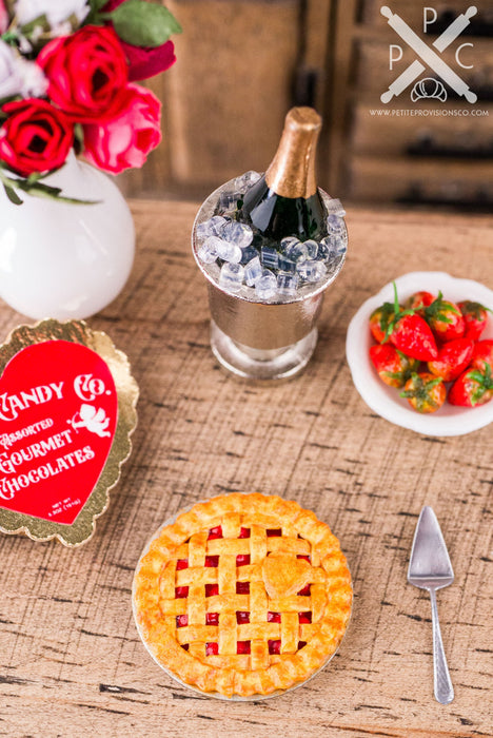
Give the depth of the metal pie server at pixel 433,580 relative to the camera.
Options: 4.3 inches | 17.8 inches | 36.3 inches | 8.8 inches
4.3 inches
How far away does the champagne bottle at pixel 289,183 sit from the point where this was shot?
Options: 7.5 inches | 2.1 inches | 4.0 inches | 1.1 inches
4.0 inches
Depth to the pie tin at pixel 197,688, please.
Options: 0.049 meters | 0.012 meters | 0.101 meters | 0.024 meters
0.101 meters
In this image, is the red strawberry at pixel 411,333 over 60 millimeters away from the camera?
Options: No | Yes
Yes
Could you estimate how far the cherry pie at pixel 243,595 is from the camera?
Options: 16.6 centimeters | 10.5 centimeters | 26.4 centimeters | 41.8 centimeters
10.5 centimeters
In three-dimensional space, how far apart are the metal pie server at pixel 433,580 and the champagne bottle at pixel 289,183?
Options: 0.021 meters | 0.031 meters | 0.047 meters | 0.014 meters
0.047 meters
